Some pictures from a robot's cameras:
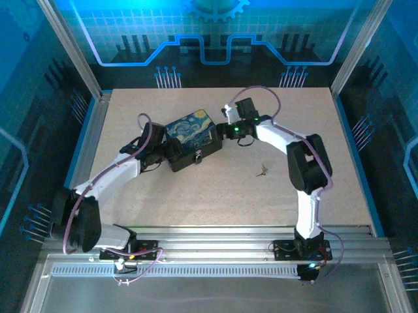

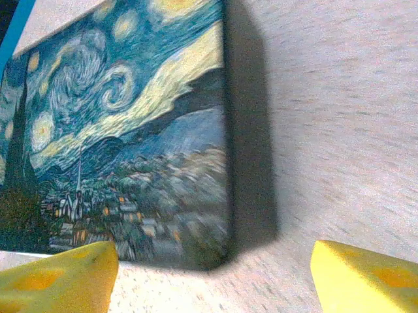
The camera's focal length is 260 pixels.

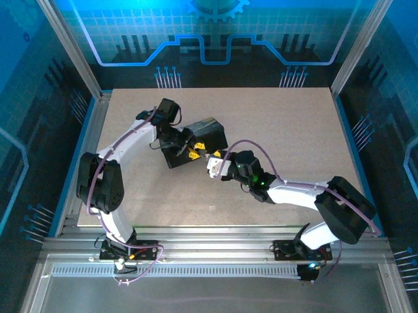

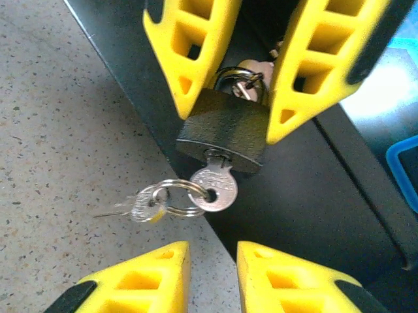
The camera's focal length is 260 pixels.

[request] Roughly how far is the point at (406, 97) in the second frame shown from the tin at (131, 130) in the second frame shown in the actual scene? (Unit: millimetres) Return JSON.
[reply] {"value_mm": 168}
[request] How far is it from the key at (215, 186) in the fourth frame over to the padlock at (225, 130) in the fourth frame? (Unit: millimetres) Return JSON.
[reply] {"value_mm": 21}
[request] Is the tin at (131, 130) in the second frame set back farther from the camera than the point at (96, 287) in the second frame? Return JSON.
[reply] {"value": true}
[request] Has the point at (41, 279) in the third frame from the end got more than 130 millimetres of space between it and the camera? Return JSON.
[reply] {"value": false}
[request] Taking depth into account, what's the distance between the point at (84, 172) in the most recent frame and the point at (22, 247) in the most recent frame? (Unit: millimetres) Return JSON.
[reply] {"value_mm": 67}
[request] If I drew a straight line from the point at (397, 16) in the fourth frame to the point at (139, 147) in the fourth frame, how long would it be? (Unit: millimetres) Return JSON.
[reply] {"value_mm": 226}
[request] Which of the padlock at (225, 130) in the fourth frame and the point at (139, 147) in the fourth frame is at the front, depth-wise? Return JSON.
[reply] {"value": "padlock at (225, 130) in the fourth frame"}
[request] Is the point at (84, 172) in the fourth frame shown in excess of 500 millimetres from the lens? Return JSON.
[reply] {"value": false}
